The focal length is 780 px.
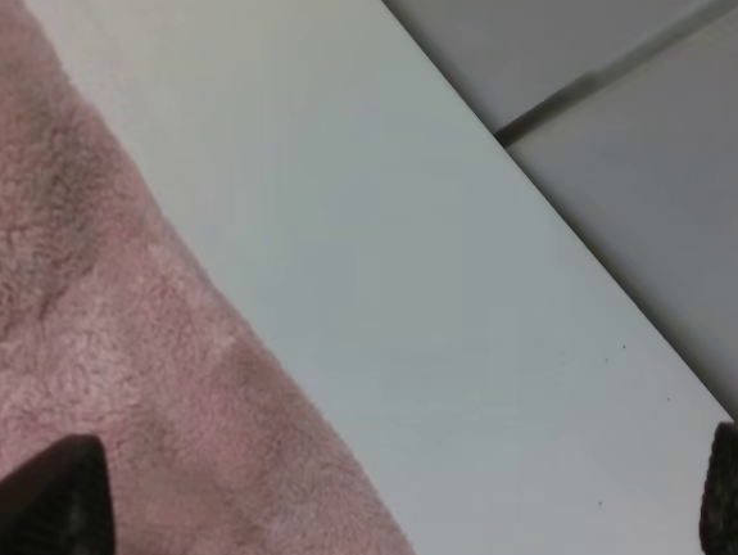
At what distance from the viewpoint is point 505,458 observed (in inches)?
9.78

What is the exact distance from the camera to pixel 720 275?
247mm

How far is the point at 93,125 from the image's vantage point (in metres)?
0.203

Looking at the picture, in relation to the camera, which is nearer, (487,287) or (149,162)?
(149,162)

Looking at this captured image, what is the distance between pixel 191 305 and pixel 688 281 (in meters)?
0.163

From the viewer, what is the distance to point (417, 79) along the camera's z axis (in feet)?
0.879

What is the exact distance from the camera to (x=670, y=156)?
22.6 cm

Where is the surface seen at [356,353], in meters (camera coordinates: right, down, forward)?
(-0.004, 0.023, 0.233)

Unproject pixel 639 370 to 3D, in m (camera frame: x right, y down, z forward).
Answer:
(0.098, 0.034, 0.282)

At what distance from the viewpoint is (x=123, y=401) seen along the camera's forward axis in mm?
187

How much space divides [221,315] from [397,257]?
0.222 feet

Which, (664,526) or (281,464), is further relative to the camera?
(664,526)

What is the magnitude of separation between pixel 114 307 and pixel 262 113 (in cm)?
7.8

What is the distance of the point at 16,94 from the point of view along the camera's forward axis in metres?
0.188

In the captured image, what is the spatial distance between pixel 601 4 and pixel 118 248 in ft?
0.462

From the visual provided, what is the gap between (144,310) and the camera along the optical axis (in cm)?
19.6

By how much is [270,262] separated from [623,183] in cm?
11.3

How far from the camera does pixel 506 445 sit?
0.820ft

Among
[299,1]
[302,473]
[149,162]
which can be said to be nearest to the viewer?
[302,473]

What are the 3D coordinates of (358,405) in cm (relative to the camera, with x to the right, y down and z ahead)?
(-0.3, 3.8, 23.0)

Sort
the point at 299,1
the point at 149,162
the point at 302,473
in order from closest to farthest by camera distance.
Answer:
1. the point at 302,473
2. the point at 149,162
3. the point at 299,1

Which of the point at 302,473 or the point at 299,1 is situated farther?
the point at 299,1

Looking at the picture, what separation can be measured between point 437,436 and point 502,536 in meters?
0.038
